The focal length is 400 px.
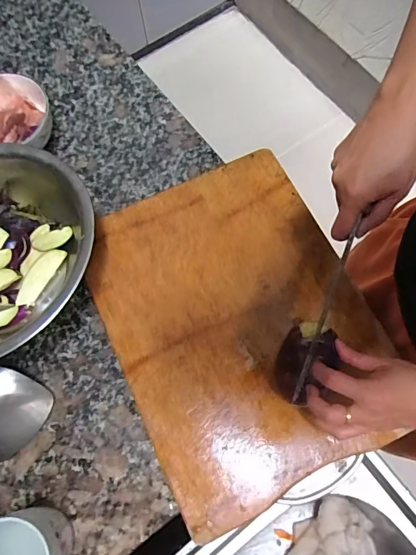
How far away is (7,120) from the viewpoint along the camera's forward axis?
0.547 m

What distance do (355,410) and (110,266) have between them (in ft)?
1.058

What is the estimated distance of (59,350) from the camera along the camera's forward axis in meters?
0.496

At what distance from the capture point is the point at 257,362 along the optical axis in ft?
1.525

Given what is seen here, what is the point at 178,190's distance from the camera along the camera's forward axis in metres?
0.538

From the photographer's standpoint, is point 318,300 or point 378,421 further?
point 318,300

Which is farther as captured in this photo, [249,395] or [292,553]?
[292,553]

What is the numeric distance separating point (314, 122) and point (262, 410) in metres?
1.412

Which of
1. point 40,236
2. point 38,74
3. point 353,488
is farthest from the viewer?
point 38,74

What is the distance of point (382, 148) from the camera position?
0.317 meters

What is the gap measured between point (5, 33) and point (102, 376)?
57.8 centimetres

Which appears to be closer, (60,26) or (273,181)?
(273,181)

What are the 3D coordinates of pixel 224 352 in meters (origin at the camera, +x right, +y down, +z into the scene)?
(0.021, 0.088, 0.470)

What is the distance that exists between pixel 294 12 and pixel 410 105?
1345mm

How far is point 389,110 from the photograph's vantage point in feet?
1.026

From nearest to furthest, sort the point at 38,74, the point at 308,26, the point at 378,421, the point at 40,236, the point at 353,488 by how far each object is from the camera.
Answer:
the point at 378,421, the point at 353,488, the point at 40,236, the point at 38,74, the point at 308,26

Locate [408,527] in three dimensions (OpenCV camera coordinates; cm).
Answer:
(22.2, 27.5, 43.4)

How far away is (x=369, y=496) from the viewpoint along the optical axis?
45.0cm

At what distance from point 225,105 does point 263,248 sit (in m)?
1.426

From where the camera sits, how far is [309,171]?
4.605 feet

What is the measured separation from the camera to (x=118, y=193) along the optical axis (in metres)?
0.566

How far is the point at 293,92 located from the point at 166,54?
0.519 m

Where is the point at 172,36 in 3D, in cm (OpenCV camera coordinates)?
(-13.3, -92.0, 156.6)
